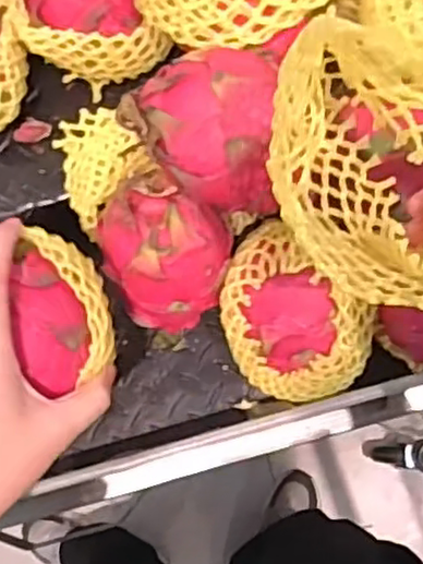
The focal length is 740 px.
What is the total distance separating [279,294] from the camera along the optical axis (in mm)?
446

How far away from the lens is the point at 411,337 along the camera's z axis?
1.466 ft

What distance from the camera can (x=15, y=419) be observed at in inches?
14.69

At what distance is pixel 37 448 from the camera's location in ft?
1.23

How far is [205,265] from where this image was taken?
1.496 feet

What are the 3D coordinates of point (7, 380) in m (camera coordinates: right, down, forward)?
(-0.103, 0.050, 0.374)

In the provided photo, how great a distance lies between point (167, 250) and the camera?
0.44 meters

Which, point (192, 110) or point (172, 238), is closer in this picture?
point (192, 110)

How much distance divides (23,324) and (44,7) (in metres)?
0.19

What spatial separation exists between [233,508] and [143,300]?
1.01m

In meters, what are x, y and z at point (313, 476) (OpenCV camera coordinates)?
(0.190, 0.362, 1.352)

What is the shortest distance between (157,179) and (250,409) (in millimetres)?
166

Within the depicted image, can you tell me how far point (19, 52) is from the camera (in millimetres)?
468

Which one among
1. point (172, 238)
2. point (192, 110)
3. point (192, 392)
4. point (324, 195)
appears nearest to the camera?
point (324, 195)

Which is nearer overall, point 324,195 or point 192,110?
point 324,195

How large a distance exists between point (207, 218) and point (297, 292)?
0.07 m

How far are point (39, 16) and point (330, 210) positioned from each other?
8.96 inches

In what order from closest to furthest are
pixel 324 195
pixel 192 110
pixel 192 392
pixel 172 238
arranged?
1. pixel 324 195
2. pixel 192 110
3. pixel 172 238
4. pixel 192 392

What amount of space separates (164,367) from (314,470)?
0.91 metres

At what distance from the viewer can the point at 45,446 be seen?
0.38 meters

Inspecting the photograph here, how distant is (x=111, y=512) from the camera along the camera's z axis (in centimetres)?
133.1

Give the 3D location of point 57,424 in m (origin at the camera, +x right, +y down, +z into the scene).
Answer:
(-0.080, 0.075, 0.384)
